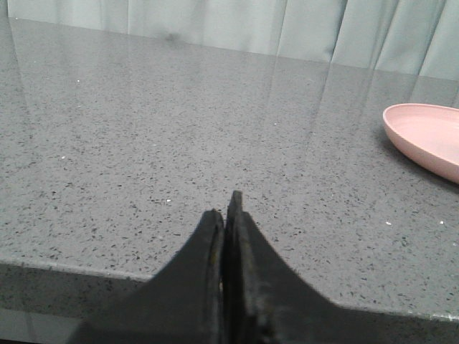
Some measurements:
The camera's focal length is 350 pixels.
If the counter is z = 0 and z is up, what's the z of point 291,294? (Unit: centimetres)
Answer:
9.3 cm
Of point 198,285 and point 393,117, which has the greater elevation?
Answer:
point 198,285
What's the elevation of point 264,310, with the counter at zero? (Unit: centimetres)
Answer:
9.5 cm
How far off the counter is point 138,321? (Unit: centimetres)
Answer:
9.6 cm
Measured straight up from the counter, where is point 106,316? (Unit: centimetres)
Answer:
9.5 cm
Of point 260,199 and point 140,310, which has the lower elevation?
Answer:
point 260,199
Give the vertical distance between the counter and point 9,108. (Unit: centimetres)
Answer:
0.0 cm
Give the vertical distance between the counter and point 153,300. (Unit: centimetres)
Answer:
9.2 cm
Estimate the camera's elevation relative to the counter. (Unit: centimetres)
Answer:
14.7 cm
